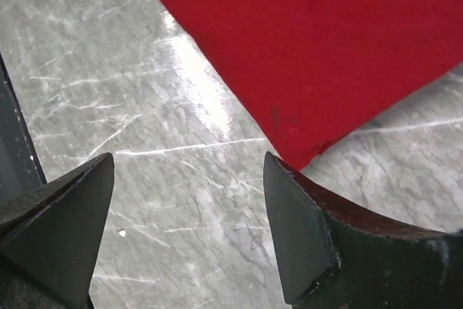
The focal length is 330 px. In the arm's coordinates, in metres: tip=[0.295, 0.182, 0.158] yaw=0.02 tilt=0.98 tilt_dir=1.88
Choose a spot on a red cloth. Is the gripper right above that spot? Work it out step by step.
Red cloth: at (322, 20)
Going straight down, the gripper lands at: (261, 150)
Error right in the picture ≈ 0.051 m
Error up in the picture ≈ 0.102 m
Picture right, in the arm's axes = (cos(yaw), sin(yaw)) = (cos(0.02), sin(0.02)) = (1.000, 0.020)
Picture up, in the arm's axes = (-sin(yaw), cos(yaw)) = (-0.020, 1.000)
Move = error right × picture right + error up × picture up = 0.051 × (1.000, 0.020) + 0.102 × (-0.020, 1.000) = (0.049, 0.103) m
New position = tip + move = (0.295, 0.182) + (0.049, 0.103) = (0.344, 0.285) m
Distance to move = √(0.049² + 0.103²) = 0.114 m
Lined up (within 0.02 m)? 0.114 ≥ 0.02, so no
